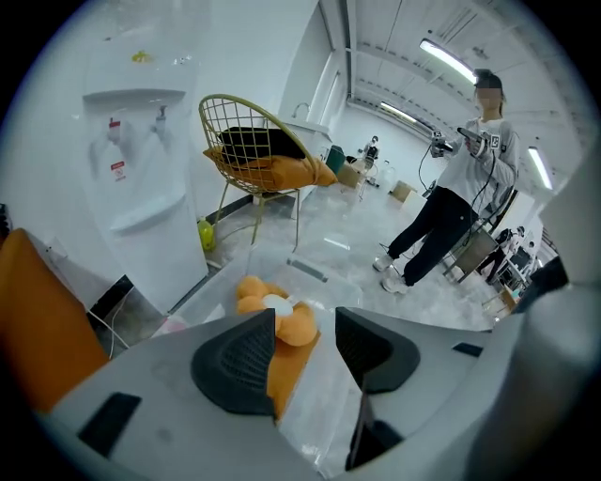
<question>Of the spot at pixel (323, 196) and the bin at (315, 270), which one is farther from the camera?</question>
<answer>spot at pixel (323, 196)</answer>
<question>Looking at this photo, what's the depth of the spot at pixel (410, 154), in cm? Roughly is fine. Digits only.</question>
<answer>390</answer>
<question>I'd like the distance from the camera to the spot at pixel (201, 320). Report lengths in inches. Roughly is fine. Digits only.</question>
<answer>12</answer>
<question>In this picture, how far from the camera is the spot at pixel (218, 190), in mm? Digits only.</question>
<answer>828</answer>
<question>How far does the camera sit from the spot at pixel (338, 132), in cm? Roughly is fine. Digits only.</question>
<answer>415</answer>
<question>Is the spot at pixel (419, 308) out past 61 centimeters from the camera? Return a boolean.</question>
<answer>True</answer>
